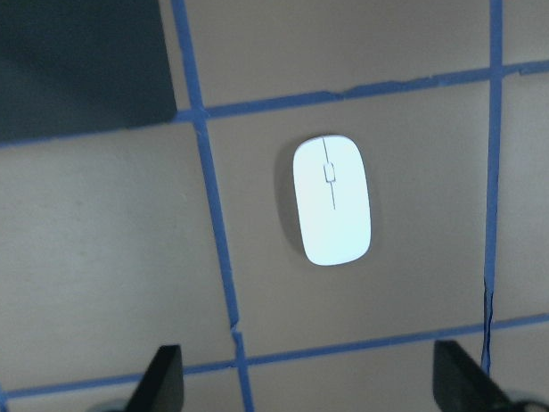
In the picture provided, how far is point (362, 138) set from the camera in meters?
0.337

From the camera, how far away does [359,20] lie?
30.9 cm

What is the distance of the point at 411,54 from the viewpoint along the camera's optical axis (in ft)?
1.046

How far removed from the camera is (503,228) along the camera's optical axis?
368 mm

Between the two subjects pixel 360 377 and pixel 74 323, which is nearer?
pixel 74 323

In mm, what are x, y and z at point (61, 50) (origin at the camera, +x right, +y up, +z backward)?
(-156, 114, -300)

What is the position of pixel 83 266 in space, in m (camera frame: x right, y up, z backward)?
(-0.166, -0.052, -0.359)

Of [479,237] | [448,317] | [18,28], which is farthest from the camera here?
[448,317]

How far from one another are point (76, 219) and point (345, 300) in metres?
0.246

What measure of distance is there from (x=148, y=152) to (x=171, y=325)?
162 mm

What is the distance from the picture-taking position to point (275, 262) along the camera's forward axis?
0.367 m

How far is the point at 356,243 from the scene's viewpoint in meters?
0.344

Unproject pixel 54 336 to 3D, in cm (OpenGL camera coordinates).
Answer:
(-20.2, -12.0, -37.9)

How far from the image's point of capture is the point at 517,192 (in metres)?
0.358

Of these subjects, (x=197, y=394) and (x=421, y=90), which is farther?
(x=197, y=394)

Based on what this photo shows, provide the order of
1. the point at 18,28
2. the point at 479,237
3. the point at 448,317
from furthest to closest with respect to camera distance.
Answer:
the point at 448,317 > the point at 479,237 > the point at 18,28

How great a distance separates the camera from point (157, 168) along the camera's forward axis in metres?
0.336

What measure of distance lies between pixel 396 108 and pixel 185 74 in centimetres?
16.7

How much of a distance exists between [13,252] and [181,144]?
0.174m

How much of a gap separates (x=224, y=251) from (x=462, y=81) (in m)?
0.240

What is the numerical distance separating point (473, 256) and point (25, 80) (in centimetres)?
39.7

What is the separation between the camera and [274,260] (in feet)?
1.203

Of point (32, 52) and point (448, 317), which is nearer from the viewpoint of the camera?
point (32, 52)
